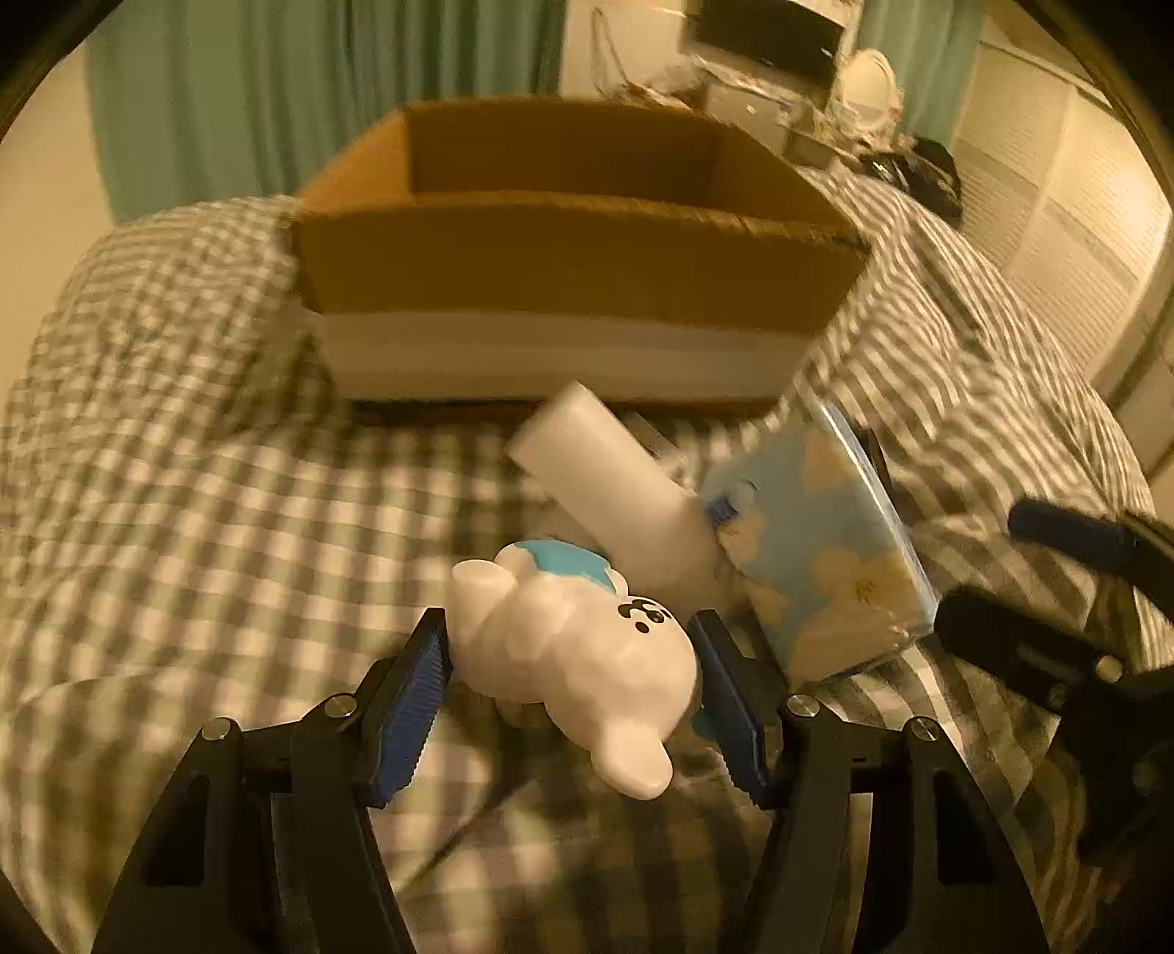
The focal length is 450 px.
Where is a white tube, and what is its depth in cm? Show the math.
Pixel: (654, 531)
Edges: (597, 540), (667, 475)
Span in pixels = √((667 − 597)² + (540 − 475)²) = 96 px
Physical span ≈ 3.1 cm
Depth = focal length × physical span / span in pixels = 450 × 3.1 / 96 = 14.5 cm
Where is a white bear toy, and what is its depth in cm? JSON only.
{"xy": [544, 624], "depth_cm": 9.5}
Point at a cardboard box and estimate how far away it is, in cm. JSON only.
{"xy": [483, 249], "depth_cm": 12.5}
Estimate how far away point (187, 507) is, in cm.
12.0
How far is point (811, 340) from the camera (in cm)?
17.0
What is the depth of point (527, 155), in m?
0.237
